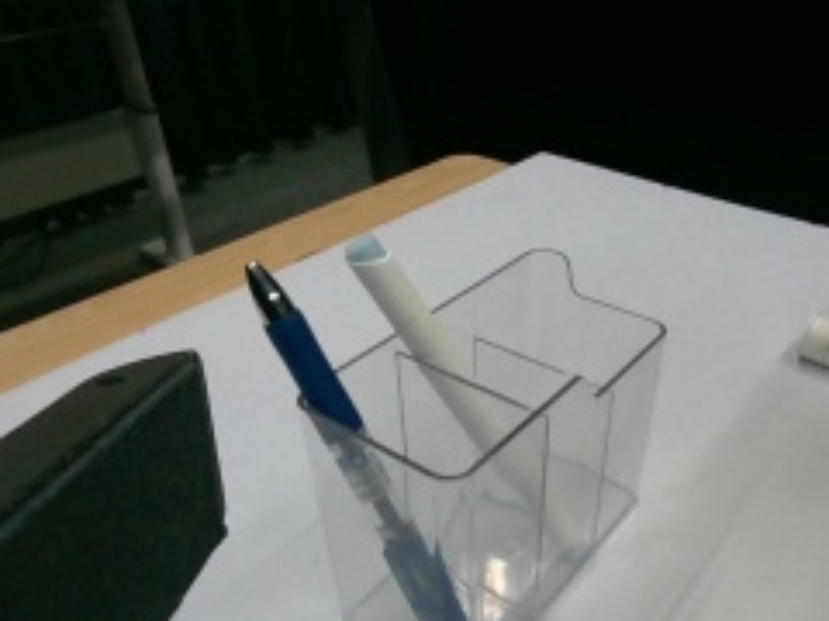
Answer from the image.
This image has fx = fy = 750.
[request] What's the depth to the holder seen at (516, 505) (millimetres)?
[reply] About 222 millimetres.
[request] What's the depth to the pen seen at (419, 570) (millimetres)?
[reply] About 223 millimetres.
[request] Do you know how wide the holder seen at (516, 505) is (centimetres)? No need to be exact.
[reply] I'd say 15 centimetres.
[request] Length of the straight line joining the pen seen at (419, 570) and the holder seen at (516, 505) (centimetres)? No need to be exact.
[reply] Around 3 centimetres, point to point.
